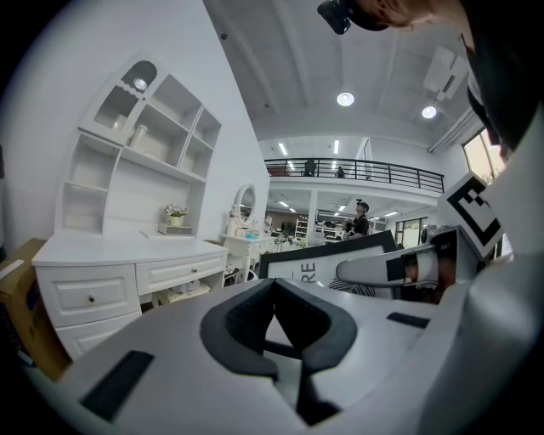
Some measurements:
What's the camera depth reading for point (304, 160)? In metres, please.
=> Approx. 4.54m
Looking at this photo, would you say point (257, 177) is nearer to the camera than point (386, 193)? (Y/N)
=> Y
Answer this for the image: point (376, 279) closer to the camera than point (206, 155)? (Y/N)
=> Y
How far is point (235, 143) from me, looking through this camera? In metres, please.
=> Approx. 1.64m
